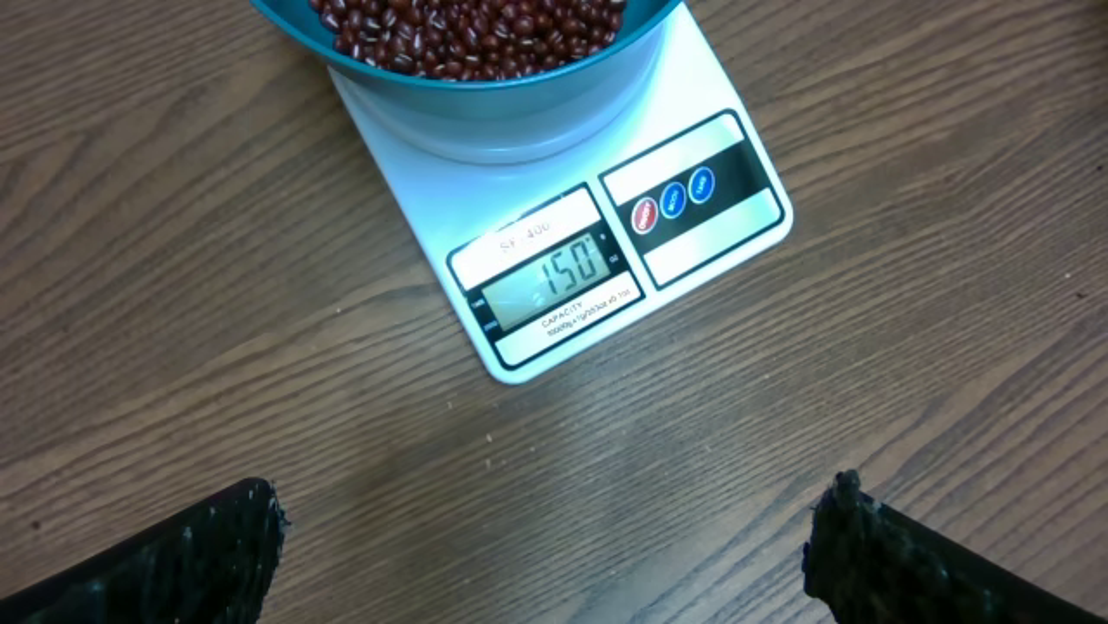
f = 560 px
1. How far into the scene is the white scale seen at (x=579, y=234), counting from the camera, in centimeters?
23.7 centimeters, roughly.
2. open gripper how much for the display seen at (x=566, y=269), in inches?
I'd estimate 0.8 inches.
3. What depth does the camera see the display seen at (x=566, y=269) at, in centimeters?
I'd say 23.8 centimeters.
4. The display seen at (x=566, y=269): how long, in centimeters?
It comes to about 5.2 centimeters.
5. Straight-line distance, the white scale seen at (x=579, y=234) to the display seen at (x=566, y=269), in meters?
Estimated: 0.015 meters.
